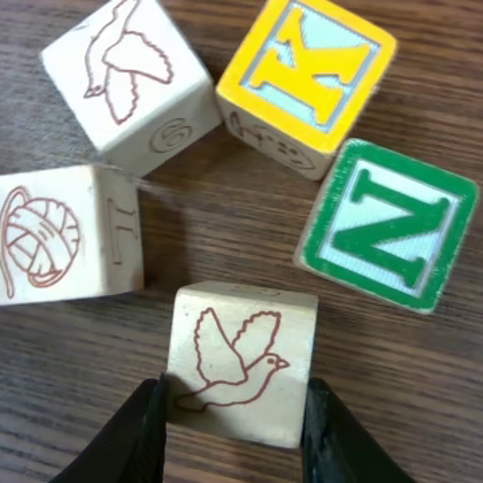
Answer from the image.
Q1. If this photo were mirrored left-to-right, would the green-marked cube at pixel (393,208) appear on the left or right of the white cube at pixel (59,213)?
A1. left

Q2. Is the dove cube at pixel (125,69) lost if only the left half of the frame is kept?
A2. no

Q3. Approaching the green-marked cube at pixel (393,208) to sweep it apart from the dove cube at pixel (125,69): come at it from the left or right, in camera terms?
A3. left

